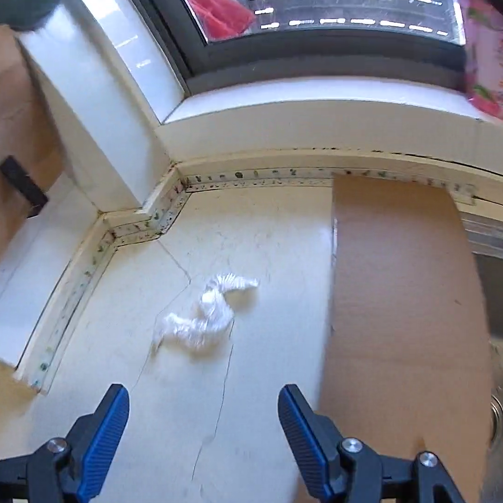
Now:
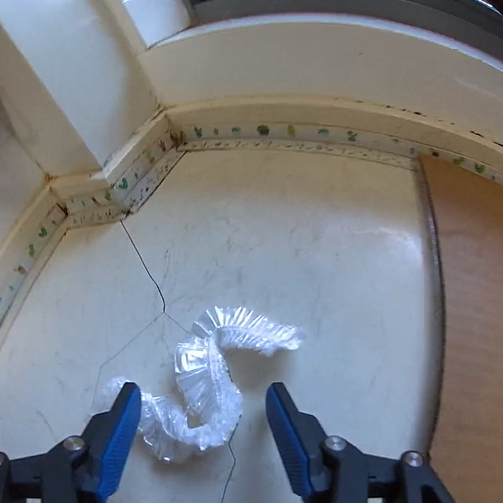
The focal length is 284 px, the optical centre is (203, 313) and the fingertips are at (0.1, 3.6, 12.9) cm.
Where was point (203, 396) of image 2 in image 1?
[214, 311]
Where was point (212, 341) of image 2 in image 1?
[216, 290]
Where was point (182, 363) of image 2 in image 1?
[202, 300]
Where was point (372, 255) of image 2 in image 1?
[299, 241]
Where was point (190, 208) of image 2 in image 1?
[198, 228]
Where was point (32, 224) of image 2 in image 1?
[94, 243]
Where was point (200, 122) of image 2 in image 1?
[199, 172]
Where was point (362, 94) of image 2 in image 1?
[296, 143]
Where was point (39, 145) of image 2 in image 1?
[94, 190]
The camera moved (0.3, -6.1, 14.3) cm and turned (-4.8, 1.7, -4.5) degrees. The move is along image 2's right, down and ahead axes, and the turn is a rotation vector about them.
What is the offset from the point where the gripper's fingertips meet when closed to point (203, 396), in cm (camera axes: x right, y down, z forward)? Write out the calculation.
Same point in image 1: (214, 311)
Lens distortion: small
Corrected for the turn = (214, 311) rotated by (4.8, -1.7, 4.5) degrees = (207, 288)
Parallax in y = 288 - 396 = -108 px
Pixels from centre = 288 - 313 = -25 px
Depth = (focal length × move down - pixels from centre × move ahead) / parallax = (284 × (-6.1) - (-25) × 14.3) / (-108) = (-1732.4 - (-357.5)) / (-108) = -1374.9 / (-108) = 12.7 cm
Right of the camera = (x - centre x) × depth / focal length = (203 - 203) × 12.7 / 284 = 0.0 cm
Down from the camera = (y - centre y) × depth / focal length = (396 - 313) × 12.7 / 284 = 3.7 cm
From the fingertips = (right, down, depth) - fingertips = (0.0, 3.7, 12.7) - (0.1, 3.6, 12.9) = (-0.1, 0.1, -0.2) cm
Between the fingers? yes
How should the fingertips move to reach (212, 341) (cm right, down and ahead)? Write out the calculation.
Same point in image 1: (216, 290)
Lens distortion: small
Corrected for the turn = (216, 290) rotated by (4.8, -1.7, 4.5) degrees = (210, 267)
Parallax in y = 267 - 341 = -74 px
Pixels from centre = 267 - 313 = -46 px
Depth = (focal length × move down - pixels from centre × move ahead) / parallax = (284 × (-6.1) - (-46) × 14.3) / (-74) = (-1732.4 - (-657.8)) / (-74) = -1074.6 / (-74) = 14.5 cm
Right of the camera = (x - centre x) × depth / focal length = (212 - 203) × 14.5 / 284 = 0.5 cm
Down from the camera = (y - centre y) × depth / focal length = (341 - 313) × 14.5 / 284 = 1.4 cm
From the fingertips = (right, down, depth) - fingertips = (0.5, 1.4, 14.5) - (0.1, 3.6, 12.9) = (0.4, -2.2, 1.6) cm
Between the fingers? no
